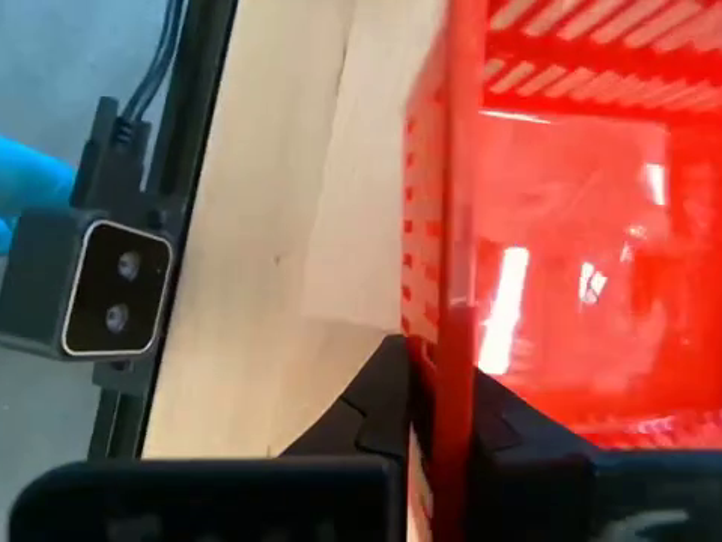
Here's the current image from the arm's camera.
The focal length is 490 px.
**Find the distance between pixel (606, 197) and the camera. Use millimeters. Digits only.**
169

**So how far away from us is pixel (524, 438) in this picture, in millimeters? Digits only.**
62

**Which of pixel (498, 458) or pixel (691, 334) is the shorter distance from the camera?**
pixel (498, 458)

**Say which is nearer to the lens: pixel (0, 89) or pixel (247, 307).**
pixel (247, 307)

